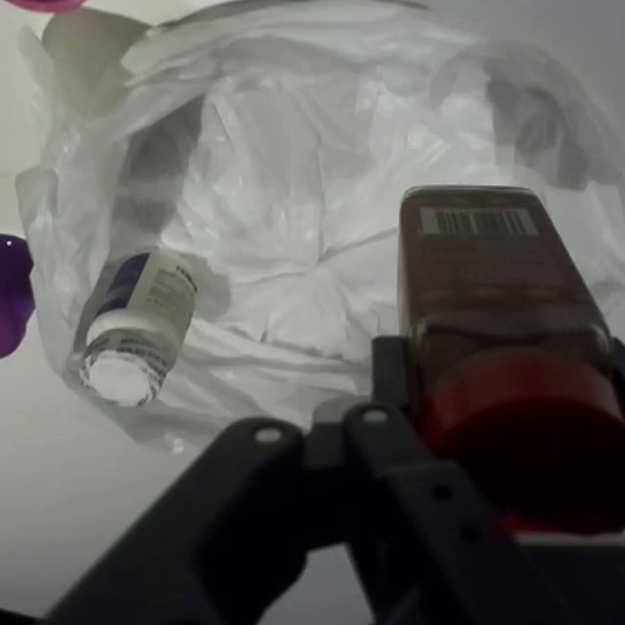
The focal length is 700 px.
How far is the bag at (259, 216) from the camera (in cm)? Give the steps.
Actual span ~ 29.1 cm
Edge pixels: (32, 284), (603, 114)
Span in pixels = sqrt((603 - 32)**2 + (284 - 114)**2) = 596 px
Depth = focal length * actual span / span in pixels = 700 * 29.1 / 596 = 34.2 cm
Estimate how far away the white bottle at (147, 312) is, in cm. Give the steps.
Actual span ~ 8.4 cm
Edge pixels: (107, 400), (174, 254)
Span in pixels = sqrt((174 - 107)**2 + (400 - 254)**2) = 161 px
Depth = focal length * actual span / span in pixels = 700 * 8.4 / 161 = 36.5 cm
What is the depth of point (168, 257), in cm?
38.0
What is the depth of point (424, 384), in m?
0.150
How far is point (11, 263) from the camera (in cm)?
38.0
